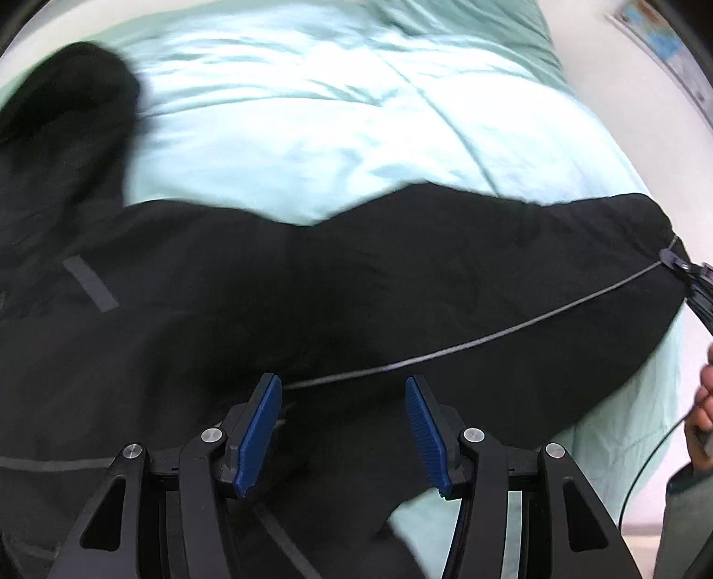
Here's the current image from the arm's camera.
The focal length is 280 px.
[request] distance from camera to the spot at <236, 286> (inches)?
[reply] around 7.3 in
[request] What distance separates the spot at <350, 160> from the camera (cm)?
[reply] around 29.7 cm
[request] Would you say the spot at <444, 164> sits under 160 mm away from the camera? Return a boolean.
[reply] false
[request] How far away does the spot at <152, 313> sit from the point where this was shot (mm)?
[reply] around 155 mm
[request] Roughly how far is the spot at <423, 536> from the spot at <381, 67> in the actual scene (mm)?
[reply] around 616 mm
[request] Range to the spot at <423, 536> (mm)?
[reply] around 172 mm
